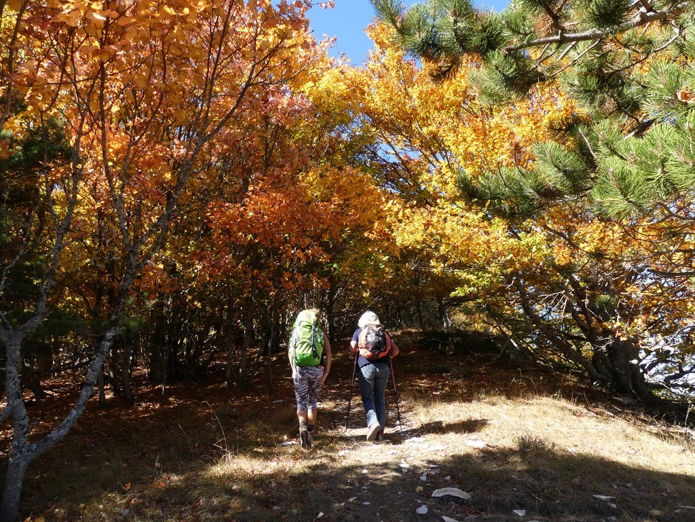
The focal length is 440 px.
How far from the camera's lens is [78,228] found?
7008 millimetres

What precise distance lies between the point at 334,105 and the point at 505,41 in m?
6.07

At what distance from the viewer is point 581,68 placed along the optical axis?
6.08 meters

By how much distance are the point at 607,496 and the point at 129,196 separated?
7.66 metres

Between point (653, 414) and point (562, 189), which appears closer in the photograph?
point (562, 189)

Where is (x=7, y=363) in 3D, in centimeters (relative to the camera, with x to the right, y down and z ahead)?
(-318, 96, 410)

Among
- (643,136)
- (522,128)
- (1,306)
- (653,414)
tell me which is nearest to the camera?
(643,136)

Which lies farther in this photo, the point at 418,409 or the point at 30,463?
the point at 418,409

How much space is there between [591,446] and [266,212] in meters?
6.01

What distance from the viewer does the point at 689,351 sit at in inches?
332

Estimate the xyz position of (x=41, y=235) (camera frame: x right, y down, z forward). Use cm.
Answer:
(-504, -42, 723)

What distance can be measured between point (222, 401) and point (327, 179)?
16.3 feet

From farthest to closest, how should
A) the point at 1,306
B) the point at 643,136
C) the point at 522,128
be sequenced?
the point at 522,128 → the point at 1,306 → the point at 643,136

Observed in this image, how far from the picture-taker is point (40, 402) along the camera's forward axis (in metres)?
9.13

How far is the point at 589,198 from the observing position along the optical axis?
19.0 feet

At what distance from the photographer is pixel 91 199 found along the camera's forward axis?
747 centimetres

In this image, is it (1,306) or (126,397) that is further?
(126,397)

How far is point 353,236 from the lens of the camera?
32.2ft

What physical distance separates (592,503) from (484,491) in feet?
3.27

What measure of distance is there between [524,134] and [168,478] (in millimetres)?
7755

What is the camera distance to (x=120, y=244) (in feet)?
26.2

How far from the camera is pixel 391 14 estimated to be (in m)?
5.57

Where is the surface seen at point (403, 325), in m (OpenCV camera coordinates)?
(2.77, 3.20, 21.69)
